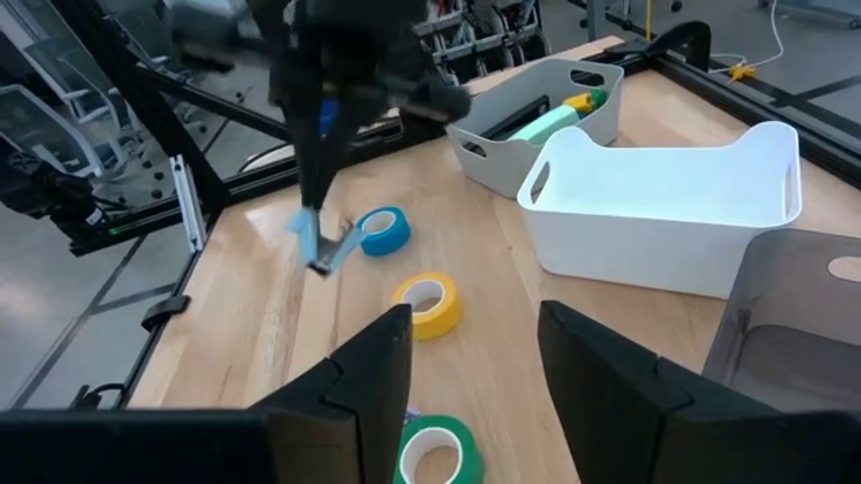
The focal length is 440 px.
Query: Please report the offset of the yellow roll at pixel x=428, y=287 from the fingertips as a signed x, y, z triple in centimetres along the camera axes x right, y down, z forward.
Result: [-1.5, 2.2, 31.1]
